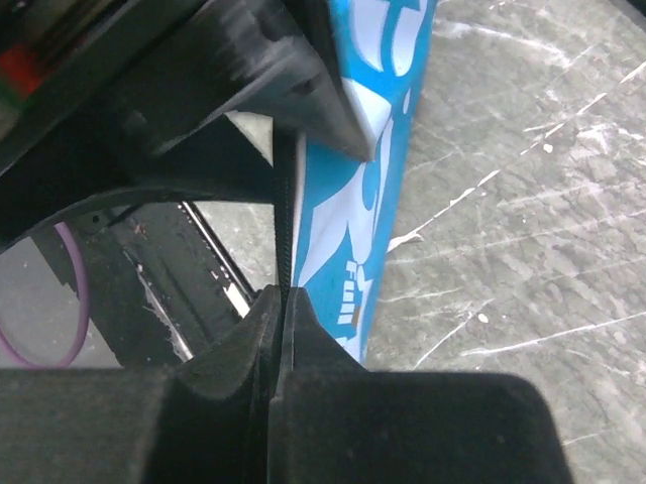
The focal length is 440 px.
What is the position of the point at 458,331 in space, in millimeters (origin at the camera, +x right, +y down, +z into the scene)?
(104, 69, 343)

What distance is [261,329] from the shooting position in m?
0.101

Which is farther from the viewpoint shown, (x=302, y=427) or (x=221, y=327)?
(x=221, y=327)

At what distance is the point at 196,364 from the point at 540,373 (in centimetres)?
32.5

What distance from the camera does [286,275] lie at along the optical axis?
144mm

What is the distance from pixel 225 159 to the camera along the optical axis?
15.9 cm

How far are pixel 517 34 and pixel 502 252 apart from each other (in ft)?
0.583

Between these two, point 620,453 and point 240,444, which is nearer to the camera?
point 240,444

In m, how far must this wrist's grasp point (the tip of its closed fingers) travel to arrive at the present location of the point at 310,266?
0.017

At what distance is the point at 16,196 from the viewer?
90 mm

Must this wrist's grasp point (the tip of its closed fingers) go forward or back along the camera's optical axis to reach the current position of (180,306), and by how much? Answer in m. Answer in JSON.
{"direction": "forward", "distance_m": 0.209}

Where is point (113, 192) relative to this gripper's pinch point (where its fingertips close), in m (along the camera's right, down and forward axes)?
(-0.042, -0.031, -0.037)

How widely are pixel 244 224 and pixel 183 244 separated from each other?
55 millimetres

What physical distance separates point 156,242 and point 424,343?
0.767ft

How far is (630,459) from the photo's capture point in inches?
12.85

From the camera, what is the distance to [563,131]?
350 millimetres

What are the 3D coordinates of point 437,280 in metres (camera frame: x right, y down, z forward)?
(0.089, 0.030, 0.347)

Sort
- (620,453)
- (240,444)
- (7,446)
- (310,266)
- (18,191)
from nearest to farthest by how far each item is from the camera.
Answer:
1. (7,446)
2. (240,444)
3. (18,191)
4. (310,266)
5. (620,453)

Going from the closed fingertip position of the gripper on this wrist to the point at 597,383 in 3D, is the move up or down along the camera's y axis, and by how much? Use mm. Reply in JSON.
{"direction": "down", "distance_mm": 87}

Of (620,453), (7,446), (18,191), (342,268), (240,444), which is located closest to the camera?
(7,446)

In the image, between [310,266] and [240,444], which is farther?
[310,266]

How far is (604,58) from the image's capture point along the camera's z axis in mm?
352

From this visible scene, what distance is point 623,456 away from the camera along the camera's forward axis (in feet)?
1.073

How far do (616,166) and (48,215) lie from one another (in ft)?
1.258

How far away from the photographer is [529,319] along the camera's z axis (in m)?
0.340

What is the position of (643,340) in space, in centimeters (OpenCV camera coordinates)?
(23.7, 7.3, 33.3)

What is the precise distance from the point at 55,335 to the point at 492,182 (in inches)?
15.13
